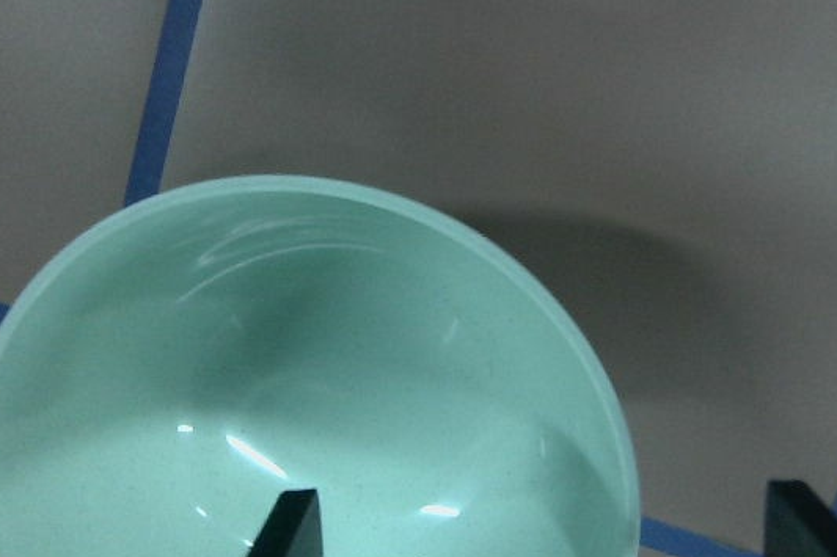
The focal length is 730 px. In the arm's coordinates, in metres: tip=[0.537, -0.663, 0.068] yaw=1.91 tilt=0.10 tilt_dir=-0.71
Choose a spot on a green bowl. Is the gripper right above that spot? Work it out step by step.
Green bowl: at (291, 411)
Spot straight below the gripper: (540, 428)
Gap right in the image: about -0.073 m
Gap up in the image: about -0.001 m
Image right, in the arm's axes = (cos(yaw), sin(yaw)) = (cos(1.91), sin(1.91)) = (-0.333, 0.943)
Image up, in the arm's axes = (-sin(yaw), cos(yaw)) = (-0.943, -0.333)
Move = gap right * image right + gap up * image up = -0.073 * (-0.333, 0.943) + (-0.001) * (-0.943, -0.333) = (0.025, -0.069) m
Goal = tip + move = (0.537, -0.663) + (0.025, -0.069) = (0.562, -0.732) m
Distance to move = sqrt(0.025^2 + (-0.069)^2) = 0.073 m
Lined up (within 0.02 m)? 0.073 >= 0.02, so no
